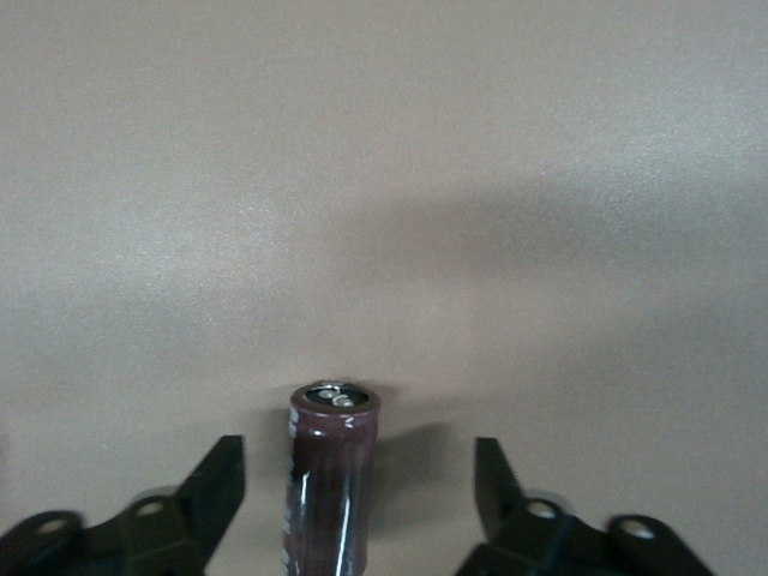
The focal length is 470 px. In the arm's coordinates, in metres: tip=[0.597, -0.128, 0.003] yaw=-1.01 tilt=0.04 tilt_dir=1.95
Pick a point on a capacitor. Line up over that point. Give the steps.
Capacitor: pixel (334, 414)
Spot straight below the gripper: (358, 468)
Offset right in the picture ≈ -0.005 m
Offset up in the picture ≈ 0.028 m
Picture right, in the arm's axes = (cos(yaw), sin(yaw)) = (cos(-1.01), sin(-1.01)) = (0.532, -0.847)
Picture up, in the arm's axes = (-sin(yaw), cos(yaw)) = (0.847, 0.532)
Move = offset right × picture right + offset up × picture up = -0.005 × (0.532, -0.847) + 0.028 × (0.847, 0.532) = (0.021, 0.019) m
New position = tip + move = (0.597, -0.128) + (0.021, 0.019) = (0.618, -0.109) m
Length of the move = √(0.021² + 0.019²) = 0.028 m
Lined up before the move (within 0.02 m)? 0.028 ≥ 0.02, so no
